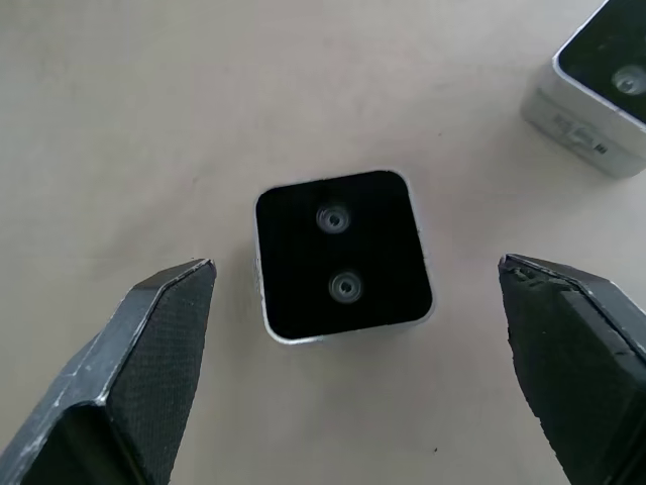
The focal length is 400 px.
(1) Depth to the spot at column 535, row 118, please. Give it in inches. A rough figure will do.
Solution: 5 in
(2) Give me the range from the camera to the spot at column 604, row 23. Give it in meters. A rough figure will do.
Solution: 0.12 m
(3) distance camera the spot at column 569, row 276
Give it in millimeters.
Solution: 75 mm
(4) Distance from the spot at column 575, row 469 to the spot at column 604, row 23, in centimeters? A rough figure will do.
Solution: 13 cm
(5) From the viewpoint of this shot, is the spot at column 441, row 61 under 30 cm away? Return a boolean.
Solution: True
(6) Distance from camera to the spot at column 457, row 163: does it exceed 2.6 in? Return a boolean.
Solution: True
